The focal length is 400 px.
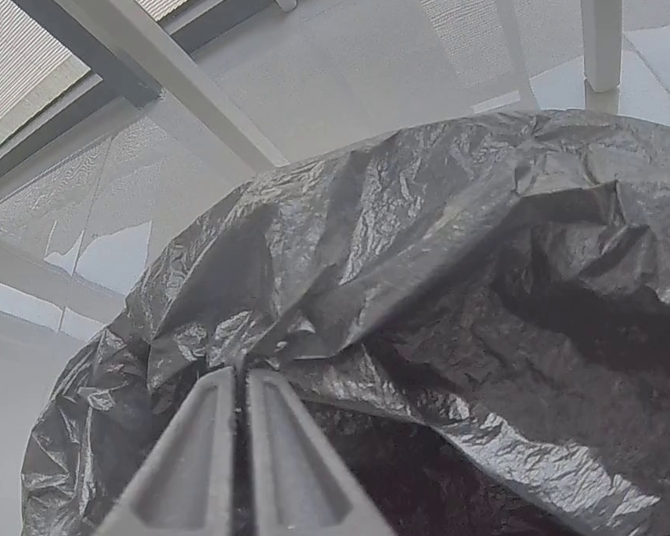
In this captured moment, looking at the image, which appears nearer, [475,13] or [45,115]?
[475,13]

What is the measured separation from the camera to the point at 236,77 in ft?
1.819

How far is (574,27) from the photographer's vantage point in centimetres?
34.2

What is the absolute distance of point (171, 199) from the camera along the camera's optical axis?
1.712 ft

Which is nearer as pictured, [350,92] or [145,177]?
[350,92]

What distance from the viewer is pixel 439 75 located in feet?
1.308

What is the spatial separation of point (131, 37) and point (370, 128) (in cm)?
26.3

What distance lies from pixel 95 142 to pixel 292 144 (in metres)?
0.507

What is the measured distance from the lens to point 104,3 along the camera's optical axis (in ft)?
0.681

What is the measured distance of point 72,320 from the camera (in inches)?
20.72

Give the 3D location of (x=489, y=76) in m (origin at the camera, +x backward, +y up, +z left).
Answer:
(-0.371, 0.178, -0.161)

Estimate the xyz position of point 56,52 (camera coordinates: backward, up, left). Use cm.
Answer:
(-64.8, 44.5, 58.9)

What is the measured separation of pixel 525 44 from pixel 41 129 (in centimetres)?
99.8

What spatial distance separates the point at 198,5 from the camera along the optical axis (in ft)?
1.942

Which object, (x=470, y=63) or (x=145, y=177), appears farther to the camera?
(x=145, y=177)

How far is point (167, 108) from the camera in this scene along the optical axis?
0.621 metres

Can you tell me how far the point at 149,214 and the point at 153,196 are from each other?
0.097 feet

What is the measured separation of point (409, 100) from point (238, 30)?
0.383 m

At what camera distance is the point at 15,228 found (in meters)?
0.736

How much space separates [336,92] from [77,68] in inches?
25.91

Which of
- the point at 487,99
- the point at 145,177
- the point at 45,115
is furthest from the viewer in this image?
the point at 45,115

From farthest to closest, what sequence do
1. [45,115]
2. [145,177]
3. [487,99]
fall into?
1. [45,115]
2. [145,177]
3. [487,99]

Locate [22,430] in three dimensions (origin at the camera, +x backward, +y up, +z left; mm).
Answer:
(-500, -278, 447)
